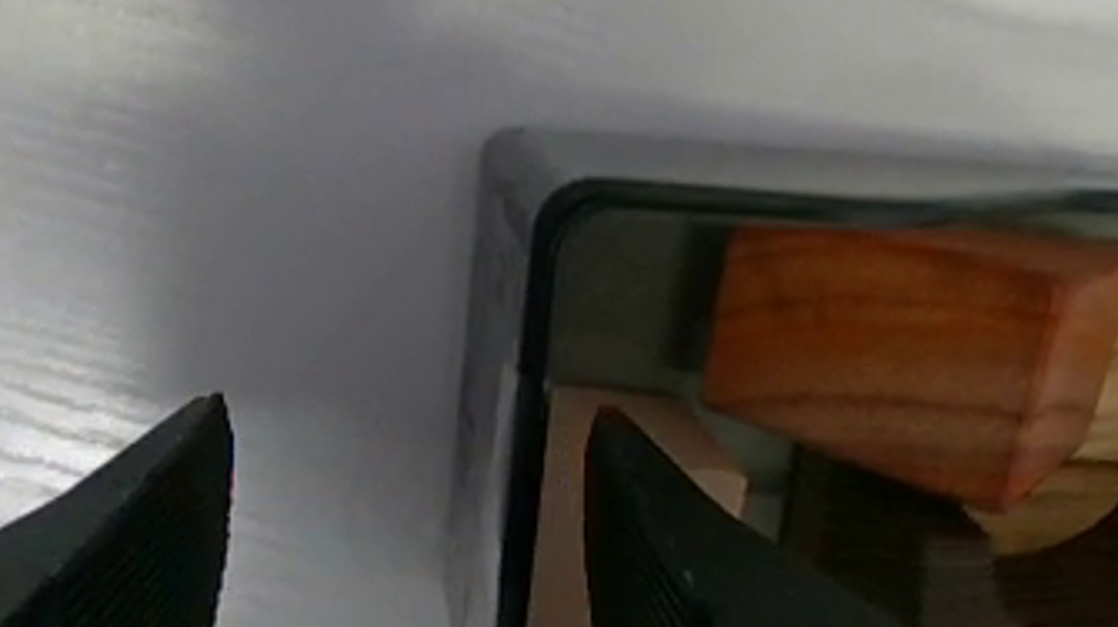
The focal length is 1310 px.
1. Which border of the image, left or right, is nearer to the reddish-brown block at column 919, row 355?
Right.
2. Sliding the camera sideways to centre the reddish-brown block at column 919, row 355, which way should it move, left or right?
Right.
